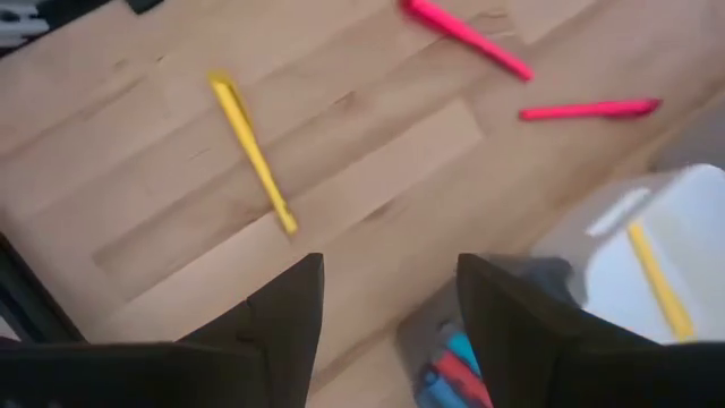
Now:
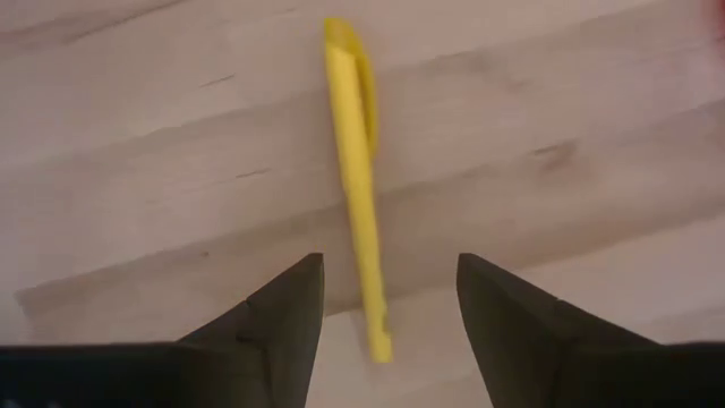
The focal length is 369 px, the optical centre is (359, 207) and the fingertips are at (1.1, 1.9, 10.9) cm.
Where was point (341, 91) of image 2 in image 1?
[225, 101]
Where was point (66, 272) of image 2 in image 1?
[115, 234]
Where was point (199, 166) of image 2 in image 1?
[167, 159]
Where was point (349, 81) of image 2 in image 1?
[228, 97]
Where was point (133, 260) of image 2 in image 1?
[150, 216]
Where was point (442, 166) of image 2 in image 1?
[290, 123]
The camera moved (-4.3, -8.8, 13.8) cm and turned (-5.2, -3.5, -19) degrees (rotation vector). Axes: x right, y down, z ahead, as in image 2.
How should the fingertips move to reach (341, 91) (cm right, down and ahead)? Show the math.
Same point in image 1: (225, 101)
Lens distortion: small
Corrected for the turn = (225, 101) rotated by (5.2, 3.5, 19) degrees = (293, 31)
Parallax in y = 31 − 91 = -60 px
Pixels from centre = 31 − 207 = -176 px
Depth = (focal length × move down − pixels from centre × move ahead) / parallax = (369 × (-8.8) − (-176) × 13.8) / (-60) = (-3247.2 − (-2428.8)) / (-60) = -818.4 / (-60) = 13.6 cm
Right of the camera = (x − centre x) × depth / focal length = (341 − 359) × 13.6 / 369 = -0.7 cm
Down from the camera = (y − centre y) × depth / focal length = (91 − 207) × 13.6 / 369 = -4.3 cm
Offset = (right, down, depth) − fingertips = (-0.7, -4.3, 13.6) − (1.1, 1.9, 10.9) = (-1.8, -6.2, 2.7) cm
Is that point where the fingertips would close? no
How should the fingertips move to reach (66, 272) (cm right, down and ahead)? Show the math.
Same point in image 1: (115, 234)
Lens distortion: small
Corrected for the turn = (115, 234) rotated by (5.2, 3.5, 19) degrees = (154, 126)
Parallax in y = 126 − 272 = -146 px
Pixels from centre = 126 − 207 = -81 px
Depth = (focal length × move down − pixels from centre × move ahead) / parallax = (369 × (-8.8) − (-81) × 13.8) / (-146) = (-3247.2 − (-1117.8)) / (-146) = -2129.4 / (-146) = 14.6 cm
Right of the camera ≈ -11.8 cm
Down from the camera ≈ 2.6 cm
Offset = (right, down, depth) − fingertips = (-11.8, 2.6, 14.6) − (1.1, 1.9, 10.9) = (-12.9, 0.7, 3.7) cm
Is that point where the fingertips would close? no
